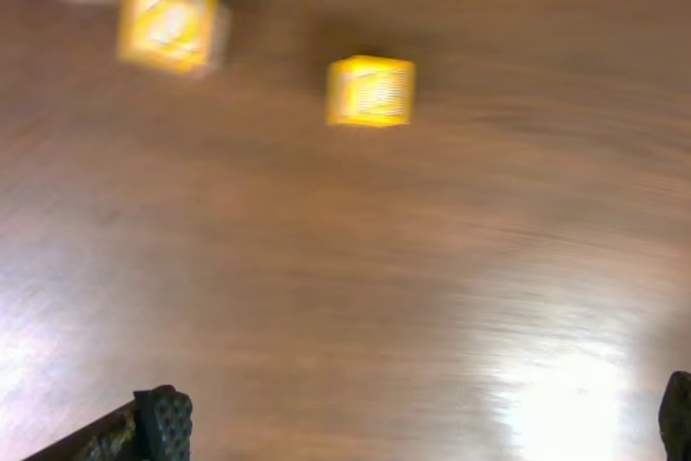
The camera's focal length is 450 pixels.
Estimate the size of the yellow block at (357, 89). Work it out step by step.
Physical size ≈ 4.7 cm
Endpoints: (328, 88), (411, 93)
Size in pixels = √((411 − 328)² + (93 − 88)²) = 83 px
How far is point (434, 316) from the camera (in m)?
0.300
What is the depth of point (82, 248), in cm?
25.4
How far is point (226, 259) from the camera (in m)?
0.269
